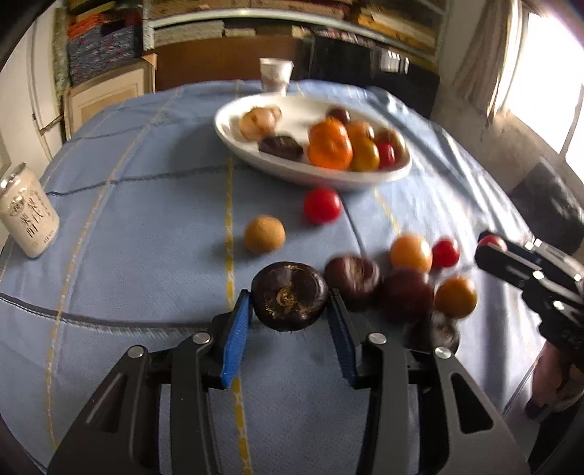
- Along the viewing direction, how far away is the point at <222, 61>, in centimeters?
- 89.1 cm, roughly.
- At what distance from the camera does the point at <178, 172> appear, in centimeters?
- I'd say 22.0 cm.
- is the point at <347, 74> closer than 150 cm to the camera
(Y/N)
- N
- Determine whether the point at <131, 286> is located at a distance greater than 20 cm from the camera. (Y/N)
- N
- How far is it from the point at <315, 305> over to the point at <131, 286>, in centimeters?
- Looks like 13.3 cm.
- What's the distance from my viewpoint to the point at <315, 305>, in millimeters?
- It's about 109 mm away.
